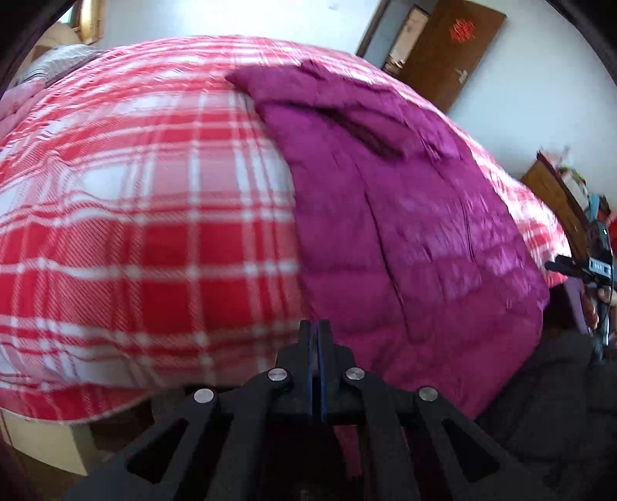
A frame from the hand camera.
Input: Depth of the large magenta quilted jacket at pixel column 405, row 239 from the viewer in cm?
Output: ~17.1 cm.
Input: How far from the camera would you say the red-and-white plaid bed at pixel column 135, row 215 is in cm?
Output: ~12.2 cm.
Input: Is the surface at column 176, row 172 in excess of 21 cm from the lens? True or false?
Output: False.
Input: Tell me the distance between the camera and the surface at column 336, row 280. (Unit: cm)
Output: ~14.1 cm.
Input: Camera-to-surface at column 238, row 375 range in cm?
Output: ~11.9 cm.
